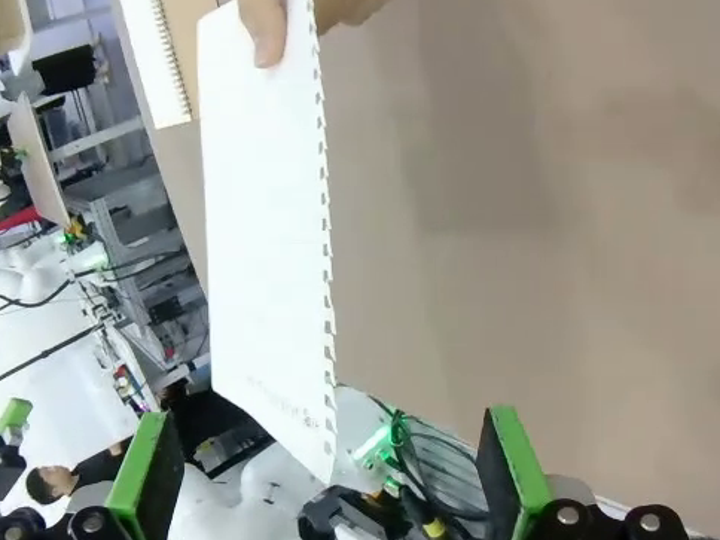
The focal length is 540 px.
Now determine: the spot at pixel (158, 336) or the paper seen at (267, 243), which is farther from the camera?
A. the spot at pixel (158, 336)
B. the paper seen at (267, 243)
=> A
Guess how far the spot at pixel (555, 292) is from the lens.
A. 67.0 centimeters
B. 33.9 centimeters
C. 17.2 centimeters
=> B
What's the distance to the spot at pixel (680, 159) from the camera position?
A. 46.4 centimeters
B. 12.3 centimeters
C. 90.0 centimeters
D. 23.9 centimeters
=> D
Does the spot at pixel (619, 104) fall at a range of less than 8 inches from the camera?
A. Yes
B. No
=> B
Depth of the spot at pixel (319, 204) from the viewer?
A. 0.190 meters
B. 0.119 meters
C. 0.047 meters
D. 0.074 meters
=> A
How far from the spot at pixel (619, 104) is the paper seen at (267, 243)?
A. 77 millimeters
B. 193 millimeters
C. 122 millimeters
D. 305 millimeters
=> B
